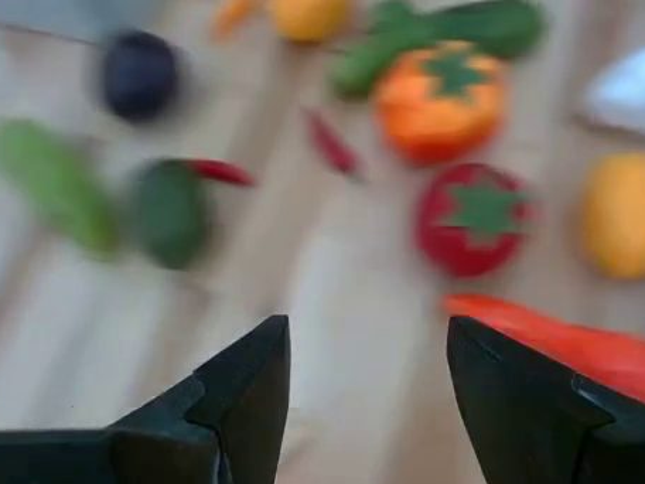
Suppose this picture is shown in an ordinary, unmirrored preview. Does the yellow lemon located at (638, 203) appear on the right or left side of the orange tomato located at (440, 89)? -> right
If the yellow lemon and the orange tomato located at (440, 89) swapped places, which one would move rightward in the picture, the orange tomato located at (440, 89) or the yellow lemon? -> the orange tomato
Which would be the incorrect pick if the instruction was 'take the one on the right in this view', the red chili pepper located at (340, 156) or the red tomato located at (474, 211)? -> the red chili pepper
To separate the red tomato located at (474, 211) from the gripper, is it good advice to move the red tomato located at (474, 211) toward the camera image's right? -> yes
